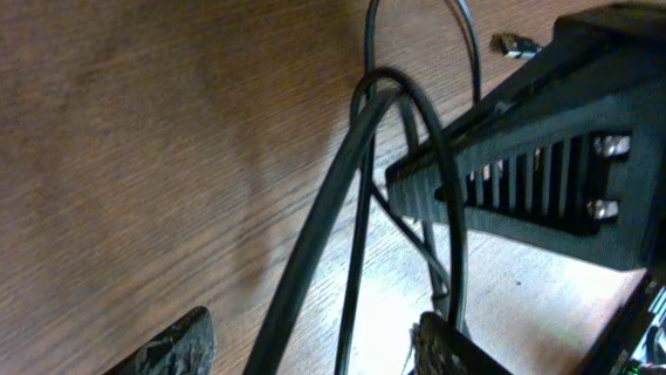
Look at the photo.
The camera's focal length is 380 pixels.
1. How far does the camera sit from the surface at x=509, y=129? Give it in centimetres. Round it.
around 11 centimetres
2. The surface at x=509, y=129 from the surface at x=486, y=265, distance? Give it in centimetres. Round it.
around 18 centimetres
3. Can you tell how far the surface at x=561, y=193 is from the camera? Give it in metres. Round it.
around 0.12 metres
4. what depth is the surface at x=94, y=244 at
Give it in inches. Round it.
around 5 inches
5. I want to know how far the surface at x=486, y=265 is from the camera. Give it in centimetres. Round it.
around 27 centimetres
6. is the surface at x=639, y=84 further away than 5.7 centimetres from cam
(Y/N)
Y
